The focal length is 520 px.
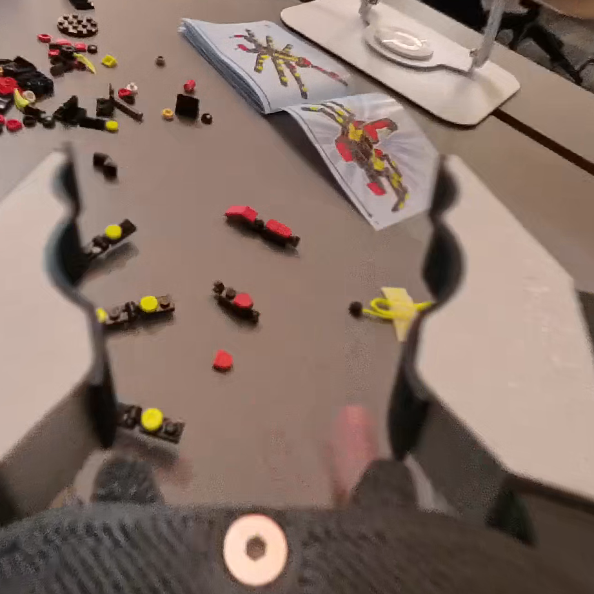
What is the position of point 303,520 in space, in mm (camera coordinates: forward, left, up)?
(59, 0, -21)

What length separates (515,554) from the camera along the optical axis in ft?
0.189

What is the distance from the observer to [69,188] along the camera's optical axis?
11.6cm

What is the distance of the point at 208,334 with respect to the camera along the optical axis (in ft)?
0.843

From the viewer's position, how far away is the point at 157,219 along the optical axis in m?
0.288

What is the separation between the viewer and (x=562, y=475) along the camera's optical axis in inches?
2.69

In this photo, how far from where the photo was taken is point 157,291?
10.28 inches

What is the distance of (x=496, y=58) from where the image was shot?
0.558 meters

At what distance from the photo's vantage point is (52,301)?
0.081 m

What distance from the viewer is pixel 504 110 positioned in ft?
1.601
